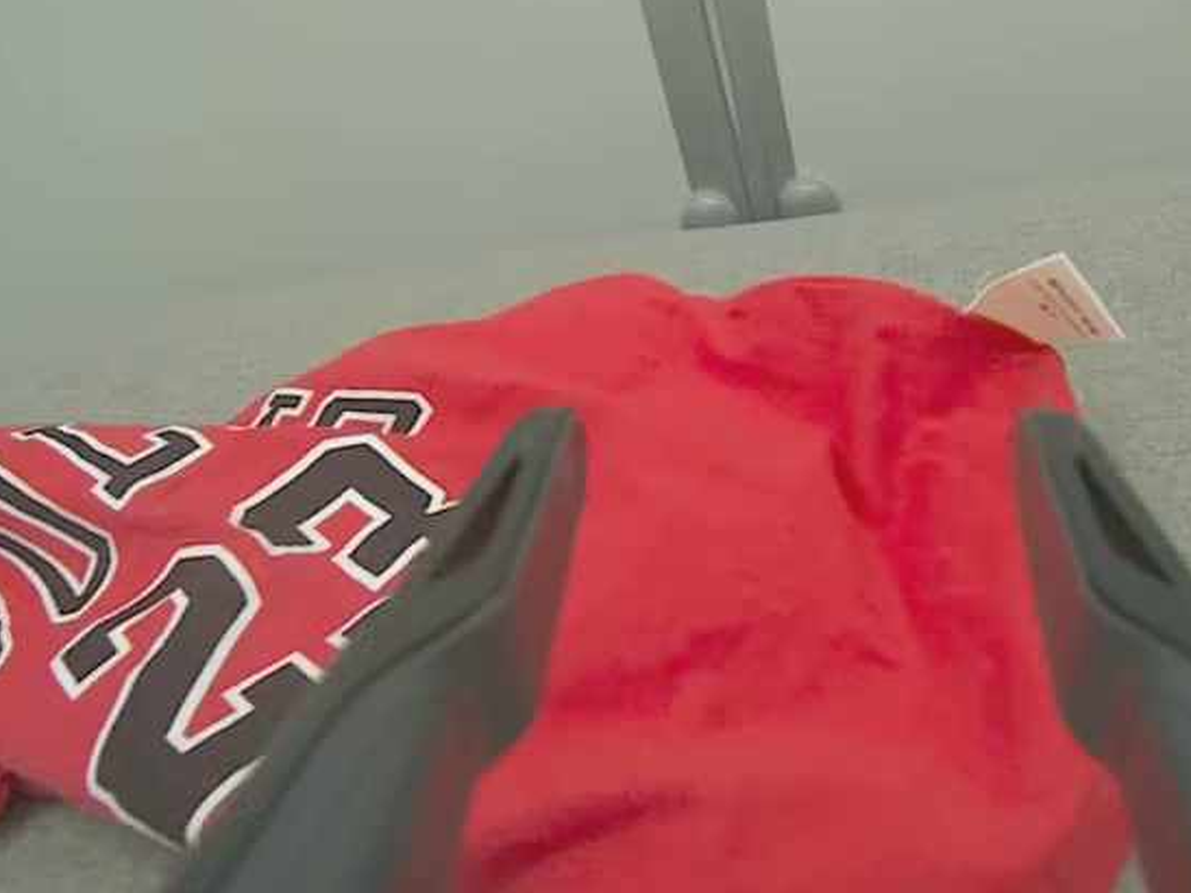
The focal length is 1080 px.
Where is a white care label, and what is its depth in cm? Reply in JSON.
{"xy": [1046, 303], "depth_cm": 24.5}
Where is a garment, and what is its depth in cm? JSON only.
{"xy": [793, 815], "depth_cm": 17.1}
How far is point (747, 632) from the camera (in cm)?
21.0
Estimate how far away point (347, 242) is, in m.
0.775
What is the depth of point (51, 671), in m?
0.222
